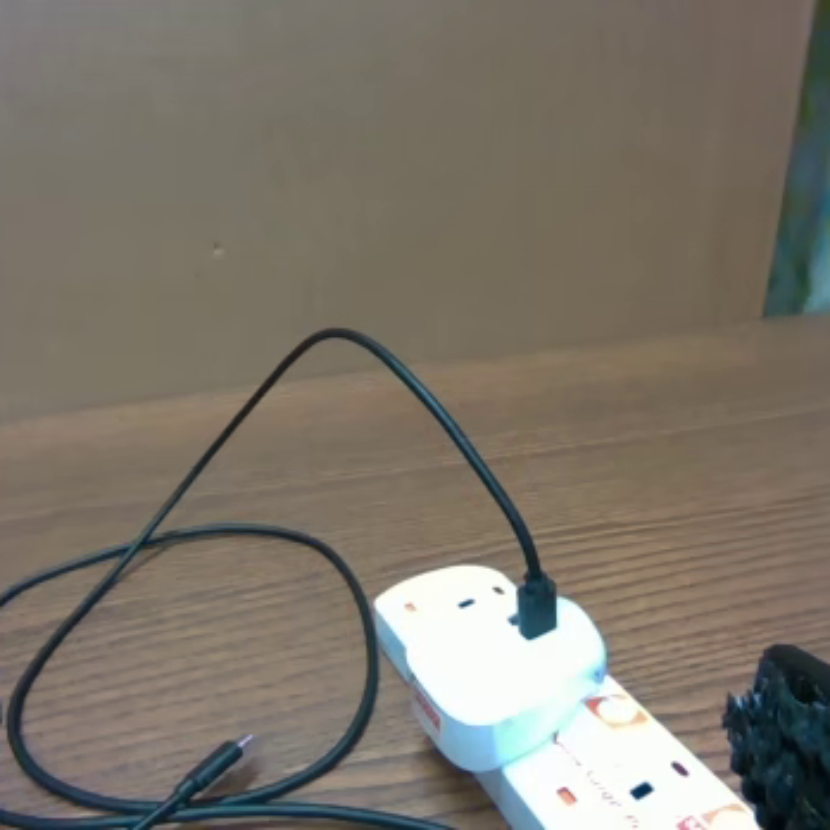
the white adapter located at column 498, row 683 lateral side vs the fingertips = right
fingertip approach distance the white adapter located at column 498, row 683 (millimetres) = 124
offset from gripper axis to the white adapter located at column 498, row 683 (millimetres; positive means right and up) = (39, -123)
